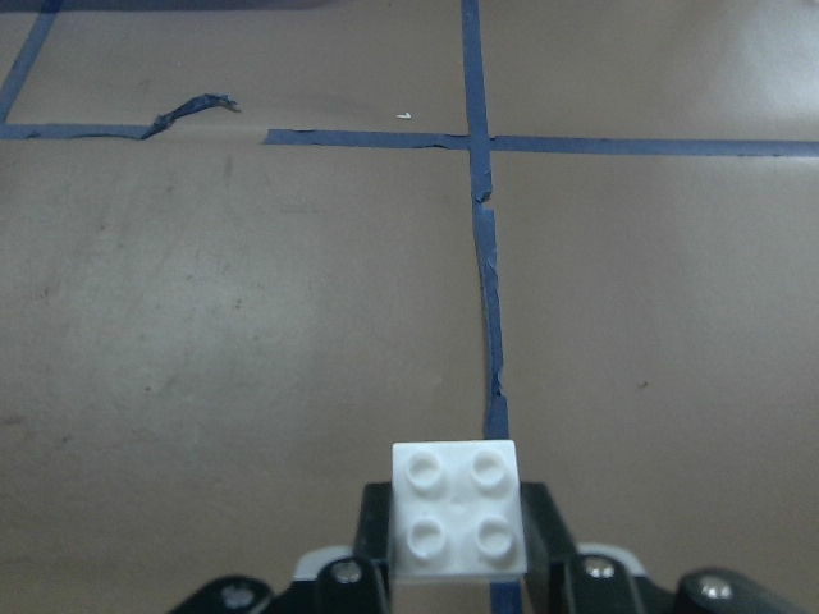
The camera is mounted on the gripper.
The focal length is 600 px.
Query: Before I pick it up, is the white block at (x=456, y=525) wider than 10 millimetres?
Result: Yes.
